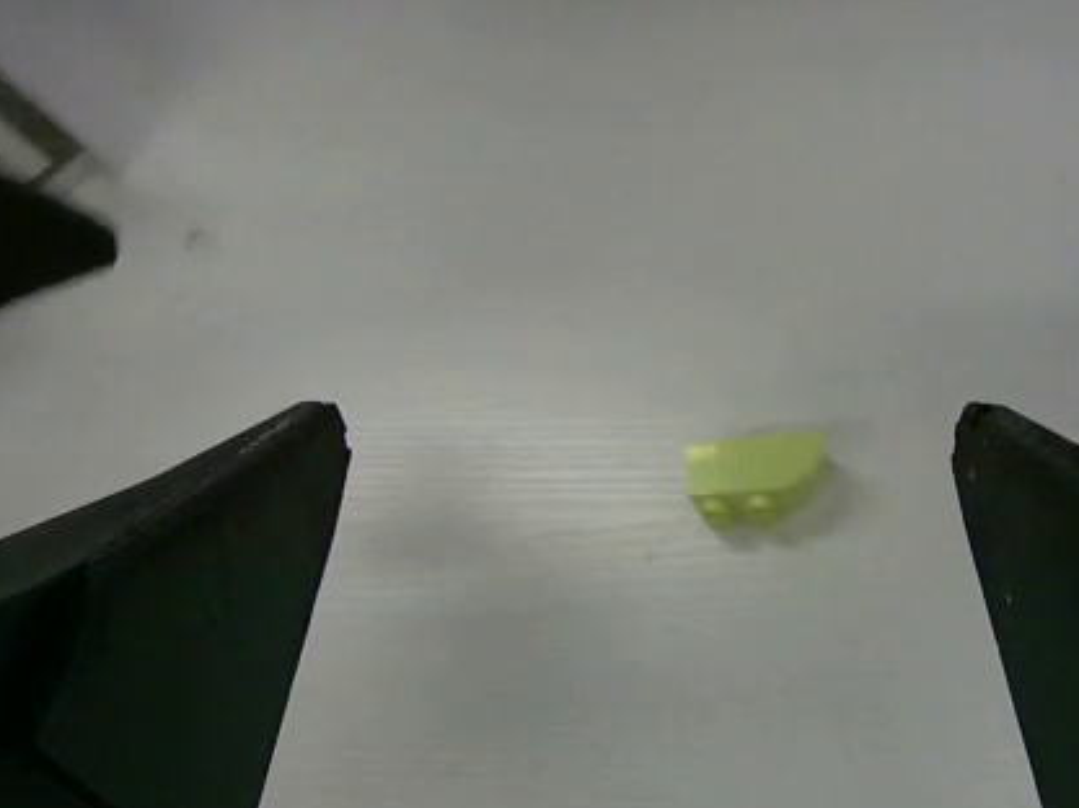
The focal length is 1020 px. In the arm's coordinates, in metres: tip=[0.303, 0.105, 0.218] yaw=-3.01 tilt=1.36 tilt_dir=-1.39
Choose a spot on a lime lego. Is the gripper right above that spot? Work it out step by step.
Lime lego: pixel (756, 472)
Going straight down, the gripper lands at: (793, 662)
Error right in the picture ≈ -0.007 m
Error up in the picture ≈ 0.058 m
Picture right, in the arm's axes = (cos(yaw), sin(yaw)) = (cos(-3.01), sin(-3.01)) = (-0.991, -0.131)
Picture up, in the arm's axes = (-sin(yaw), cos(yaw)) = (0.131, -0.991)
Move = error right × picture right + error up × picture up = -0.007 × (-0.991, -0.131) + 0.058 × (0.131, -0.991) = (0.015, -0.057) m
New position = tip + move = (0.303, 0.105) + (0.015, -0.057) = (0.318, 0.048) m
Distance to move = √(0.015² + (-0.057)²) = 0.059 m
Lined up (within 0.02 m)? 0.059 ≥ 0.02, so no
